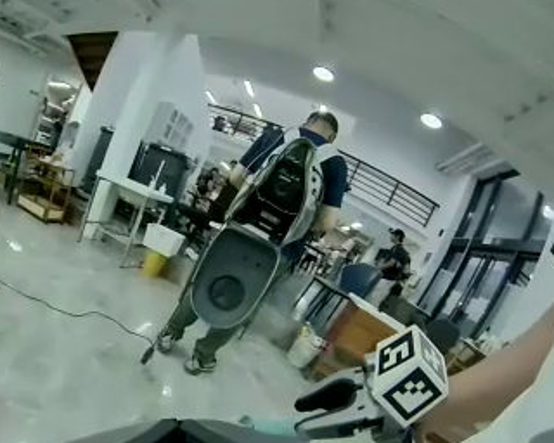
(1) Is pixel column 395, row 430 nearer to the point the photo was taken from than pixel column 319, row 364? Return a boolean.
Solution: true
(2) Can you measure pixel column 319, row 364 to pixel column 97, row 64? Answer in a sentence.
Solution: The distance is about 5.26 metres.
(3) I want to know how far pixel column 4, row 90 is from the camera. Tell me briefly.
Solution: Roughly 2.96 metres from the viewpoint.
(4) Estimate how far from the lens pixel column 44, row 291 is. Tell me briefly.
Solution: 1.16 metres, roughly.
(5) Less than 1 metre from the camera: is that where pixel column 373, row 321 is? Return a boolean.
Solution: false
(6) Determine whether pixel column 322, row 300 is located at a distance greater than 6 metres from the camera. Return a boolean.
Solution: false
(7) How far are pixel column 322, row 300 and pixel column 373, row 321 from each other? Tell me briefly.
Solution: Around 1.13 metres.
